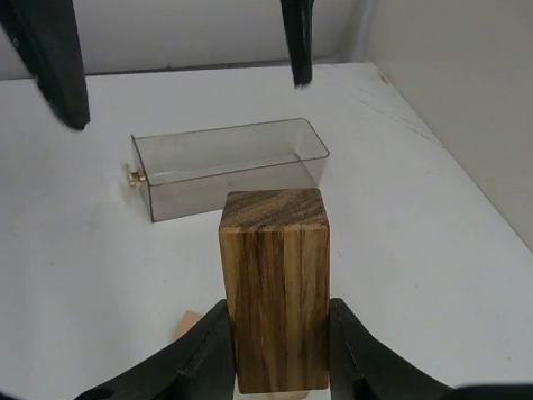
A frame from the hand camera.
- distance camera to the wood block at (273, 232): 119 millimeters.
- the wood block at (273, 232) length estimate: 65 millimeters.
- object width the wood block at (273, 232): 29 millimeters.
